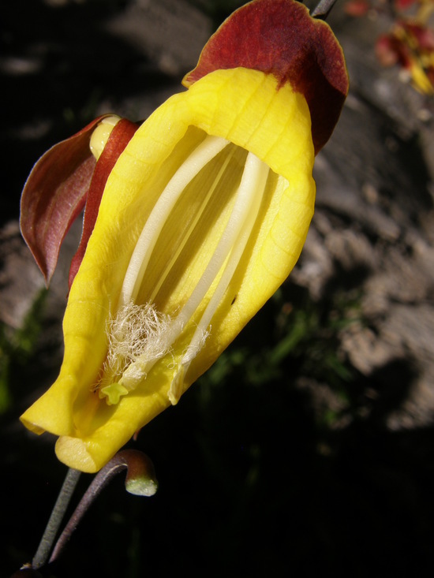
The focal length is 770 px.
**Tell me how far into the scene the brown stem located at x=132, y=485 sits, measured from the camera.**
Depth: 7.9 centimeters.

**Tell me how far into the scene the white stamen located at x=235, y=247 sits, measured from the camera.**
Depth: 8.4 centimeters.

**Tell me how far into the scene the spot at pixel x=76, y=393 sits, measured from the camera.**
Depth: 7.6 centimeters.

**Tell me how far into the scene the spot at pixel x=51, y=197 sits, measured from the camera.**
Depth: 9.1 centimeters.

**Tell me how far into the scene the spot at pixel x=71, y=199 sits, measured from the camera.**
Depth: 9.2 centimeters.

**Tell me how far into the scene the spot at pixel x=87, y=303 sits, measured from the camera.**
Depth: 7.9 centimeters.

